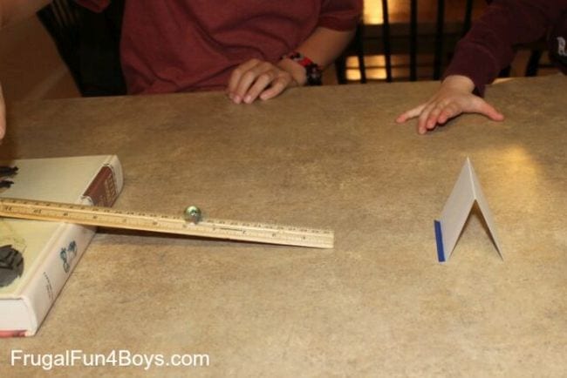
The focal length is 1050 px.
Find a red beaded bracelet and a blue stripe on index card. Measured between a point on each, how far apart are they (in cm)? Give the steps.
Red beaded bracelet: pixel (309, 68), depth ≈ 130.4 cm
Blue stripe on index card: pixel (439, 241), depth ≈ 86.4 cm
Gap across the image ≈ 21.6 cm
Depth gap = 130.4 - 86.4 = 44.0 cm
Straight-line distance = √(gap across the image² + depth gap²) = √(21.6² + 44.0²) = 49.0 cm
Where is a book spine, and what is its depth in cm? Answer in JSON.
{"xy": [69, 246], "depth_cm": 86.9}
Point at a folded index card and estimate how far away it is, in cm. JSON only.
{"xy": [461, 212], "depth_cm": 84.7}
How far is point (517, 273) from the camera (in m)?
0.82
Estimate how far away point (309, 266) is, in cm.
85.6
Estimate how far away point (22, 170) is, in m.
0.98
